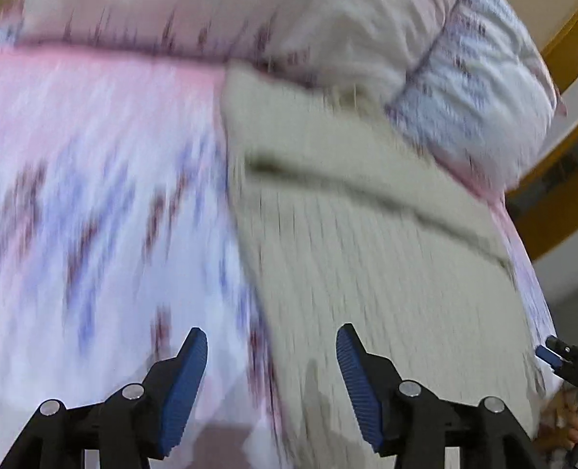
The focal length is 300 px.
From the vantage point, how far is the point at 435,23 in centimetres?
30.6

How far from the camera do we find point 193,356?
0.094m

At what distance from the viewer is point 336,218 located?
0.229 metres

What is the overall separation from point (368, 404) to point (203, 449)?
0.271 feet

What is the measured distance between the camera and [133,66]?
239 millimetres

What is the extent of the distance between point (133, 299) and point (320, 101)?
31.0 centimetres

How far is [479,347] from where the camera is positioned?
0.802 feet

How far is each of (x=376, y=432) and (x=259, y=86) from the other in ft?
1.060

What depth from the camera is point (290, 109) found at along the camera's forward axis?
0.299 metres

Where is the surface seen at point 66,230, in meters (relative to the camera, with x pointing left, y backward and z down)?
(0.118, -0.128, -0.005)

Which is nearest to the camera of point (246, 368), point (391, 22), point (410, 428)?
point (410, 428)

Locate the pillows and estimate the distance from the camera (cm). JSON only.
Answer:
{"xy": [254, 6], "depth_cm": 23.7}

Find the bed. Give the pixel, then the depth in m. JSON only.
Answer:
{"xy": [47, 213], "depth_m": 0.126}

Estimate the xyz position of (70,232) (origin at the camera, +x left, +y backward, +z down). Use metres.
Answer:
(0.116, -0.129, -0.004)

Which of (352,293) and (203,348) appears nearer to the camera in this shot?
(203,348)

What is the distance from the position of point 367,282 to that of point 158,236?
0.469 feet

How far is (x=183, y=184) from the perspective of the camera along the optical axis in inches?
7.35

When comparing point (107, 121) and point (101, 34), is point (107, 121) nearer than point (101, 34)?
Yes

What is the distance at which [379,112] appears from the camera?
381mm

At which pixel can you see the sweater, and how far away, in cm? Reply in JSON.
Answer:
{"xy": [380, 252], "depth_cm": 23.5}
